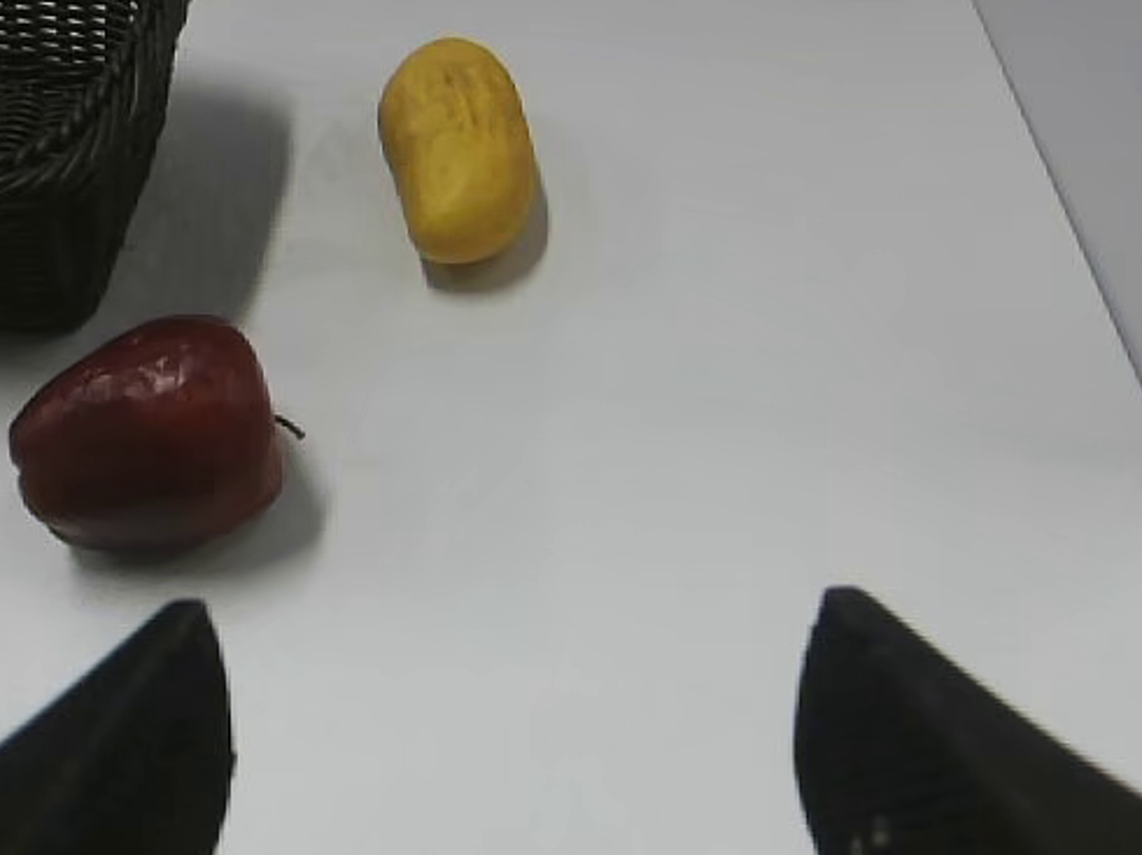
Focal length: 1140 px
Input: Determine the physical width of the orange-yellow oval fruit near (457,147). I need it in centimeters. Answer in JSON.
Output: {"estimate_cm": 5.7}
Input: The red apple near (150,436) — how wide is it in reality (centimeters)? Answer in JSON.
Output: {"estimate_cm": 8.1}
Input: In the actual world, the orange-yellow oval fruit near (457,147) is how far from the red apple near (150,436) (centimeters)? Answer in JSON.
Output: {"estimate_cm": 17.6}
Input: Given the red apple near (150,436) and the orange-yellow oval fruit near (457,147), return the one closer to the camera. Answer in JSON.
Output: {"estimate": "red apple"}
